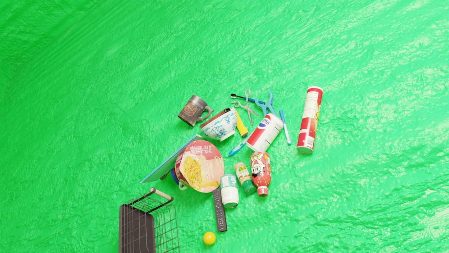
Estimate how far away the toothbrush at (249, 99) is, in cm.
122.7
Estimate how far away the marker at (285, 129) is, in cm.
107.7
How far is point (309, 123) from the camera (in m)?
0.989
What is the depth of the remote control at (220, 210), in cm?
104.1
